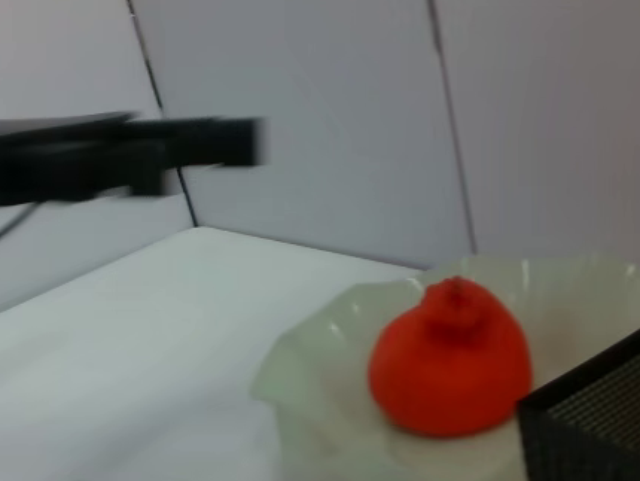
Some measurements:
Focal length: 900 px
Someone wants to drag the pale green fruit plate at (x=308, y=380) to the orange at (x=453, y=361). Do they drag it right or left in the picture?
right
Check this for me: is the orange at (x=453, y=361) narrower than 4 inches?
yes
